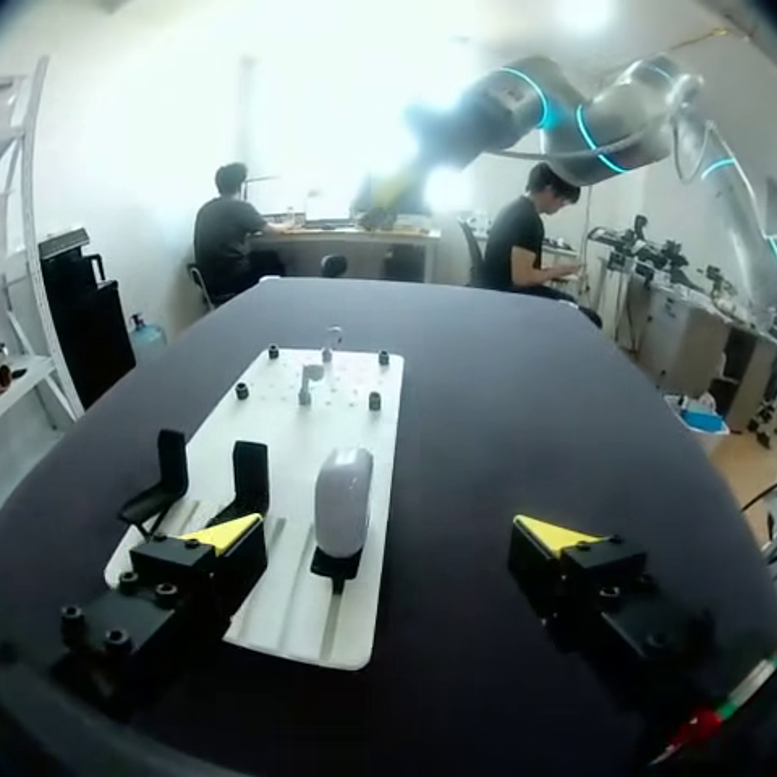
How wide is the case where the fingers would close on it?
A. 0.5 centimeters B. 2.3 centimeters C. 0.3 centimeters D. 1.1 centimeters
B
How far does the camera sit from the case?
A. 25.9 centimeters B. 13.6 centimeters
B
